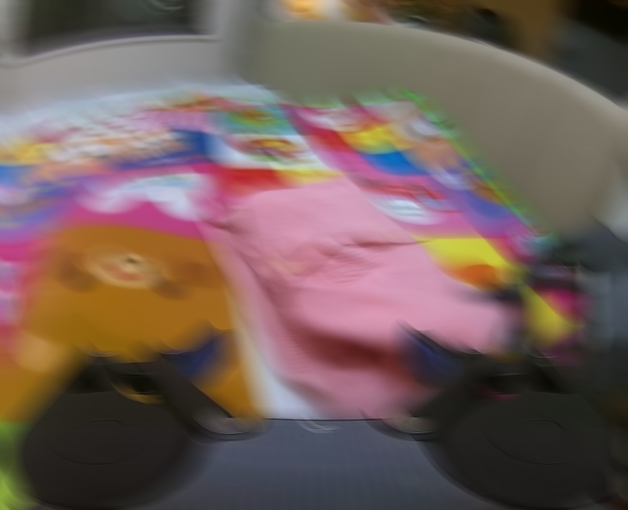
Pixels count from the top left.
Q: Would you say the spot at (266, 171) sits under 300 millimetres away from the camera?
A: no
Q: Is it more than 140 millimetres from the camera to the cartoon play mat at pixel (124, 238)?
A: yes
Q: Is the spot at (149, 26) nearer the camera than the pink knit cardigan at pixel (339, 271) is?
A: no
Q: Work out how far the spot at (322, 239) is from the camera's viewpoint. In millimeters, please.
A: 246 millimetres
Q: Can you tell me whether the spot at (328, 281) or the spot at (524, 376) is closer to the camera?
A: the spot at (524, 376)
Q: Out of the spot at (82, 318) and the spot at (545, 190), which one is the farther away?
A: the spot at (545, 190)
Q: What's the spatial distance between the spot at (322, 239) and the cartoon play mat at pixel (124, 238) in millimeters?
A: 177 millimetres
